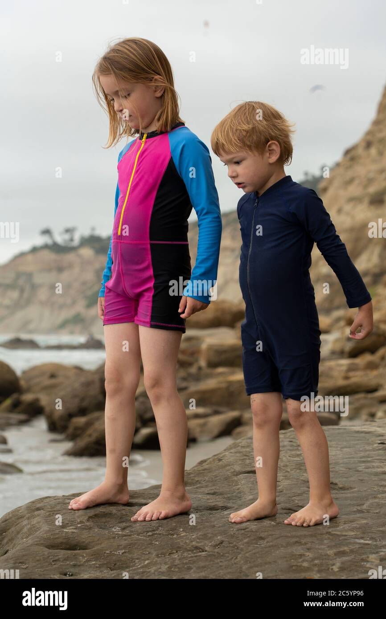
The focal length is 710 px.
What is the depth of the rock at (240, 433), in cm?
789.8
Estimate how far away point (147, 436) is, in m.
7.645
